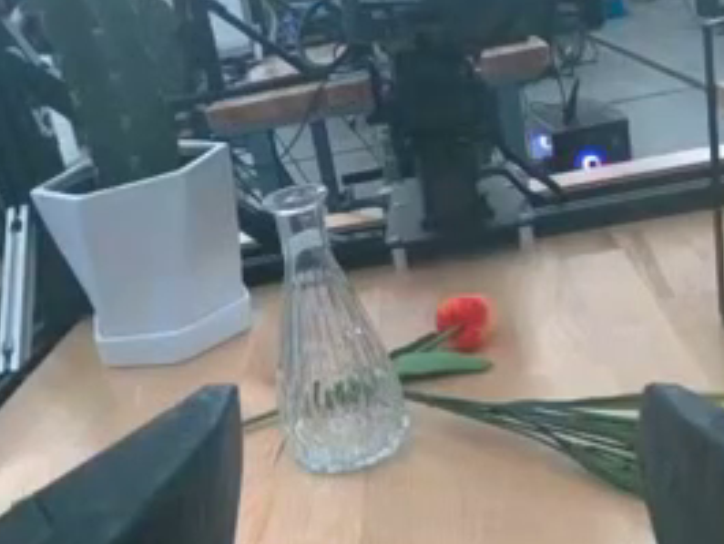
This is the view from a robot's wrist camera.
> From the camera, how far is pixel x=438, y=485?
Around 435 mm.
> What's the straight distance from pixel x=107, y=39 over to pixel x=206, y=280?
Somewhere around 183 mm.
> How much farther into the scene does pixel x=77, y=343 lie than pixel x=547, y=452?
Roughly 291 mm.
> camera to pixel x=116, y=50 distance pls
620 mm.
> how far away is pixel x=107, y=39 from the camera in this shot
About 616 mm.
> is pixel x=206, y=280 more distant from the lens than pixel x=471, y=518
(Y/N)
Y
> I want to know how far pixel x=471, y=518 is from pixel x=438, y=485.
Around 33 mm.
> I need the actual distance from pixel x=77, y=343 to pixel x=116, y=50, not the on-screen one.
It comes to 252 mm.
